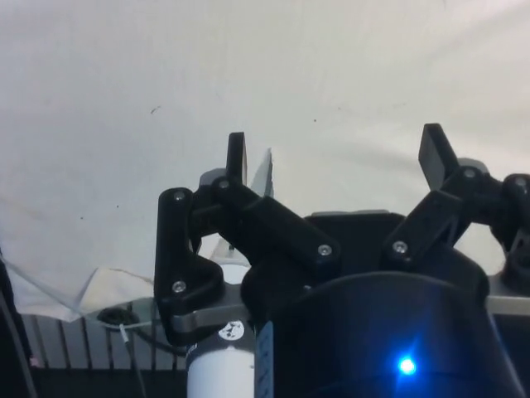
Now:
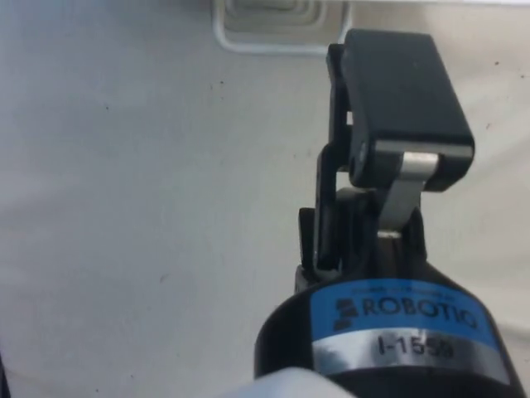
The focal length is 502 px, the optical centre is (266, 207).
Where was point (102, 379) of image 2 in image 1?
[89, 209]
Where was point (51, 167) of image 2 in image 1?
out of view
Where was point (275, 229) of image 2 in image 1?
[276, 69]
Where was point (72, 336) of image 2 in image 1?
[57, 165]
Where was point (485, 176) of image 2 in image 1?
[502, 27]
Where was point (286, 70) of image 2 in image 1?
out of view
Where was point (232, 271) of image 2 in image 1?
[227, 111]
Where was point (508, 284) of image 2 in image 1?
[496, 142]
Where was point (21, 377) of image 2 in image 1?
[4, 203]
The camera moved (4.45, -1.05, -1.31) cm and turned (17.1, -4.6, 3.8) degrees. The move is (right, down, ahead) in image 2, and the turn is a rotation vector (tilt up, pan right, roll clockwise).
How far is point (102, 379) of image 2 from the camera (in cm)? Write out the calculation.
Same point in image 1: (89, 209)
Lens distortion: small
Without the rotation = (89, 209) rotated by (-17.1, 4.6, -3.8) degrees = (131, 373)
Parallax in x = 131 - 102 = 29 px
Pixels from centre = 131 - 266 = -135 px
Depth = (focal length · move right - pixels from centre · move ahead) / parallax = (502 · 4.45 - (-135) · (-1.31)) / 29 = (2233.9 - 176.85) / 29 = 2057.05 / 29 = 70.9 cm
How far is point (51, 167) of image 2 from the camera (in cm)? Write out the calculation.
Same point in image 1: out of view, so can't triangulate
Estimated depth ≈ 58.1 cm
